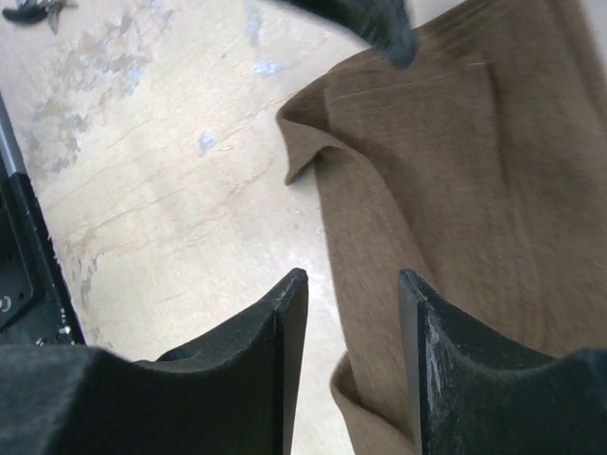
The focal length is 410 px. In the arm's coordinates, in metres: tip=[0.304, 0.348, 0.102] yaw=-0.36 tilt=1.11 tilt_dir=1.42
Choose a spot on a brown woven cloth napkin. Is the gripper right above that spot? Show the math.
Brown woven cloth napkin: pixel (468, 151)
Going straight down, the gripper lands at: (417, 286)
Error right in the image: about 0.033 m
Error up in the image: about 0.068 m
Image right, in the arm's axes = (cos(yaw), sin(yaw)) = (cos(-0.36), sin(-0.36)) = (0.936, -0.352)
Image up, in the arm's axes = (-sin(yaw), cos(yaw)) = (0.352, 0.936)
Move = error right * image right + error up * image up = 0.033 * (0.936, -0.352) + 0.068 * (0.352, 0.936) = (0.055, 0.052) m
New position = tip + move = (0.304, 0.348) + (0.055, 0.052) = (0.359, 0.400) m
Distance to move = sqrt(0.055^2 + 0.052^2) = 0.076 m
Lined up (within 0.02 m)? 0.076 >= 0.02, so no
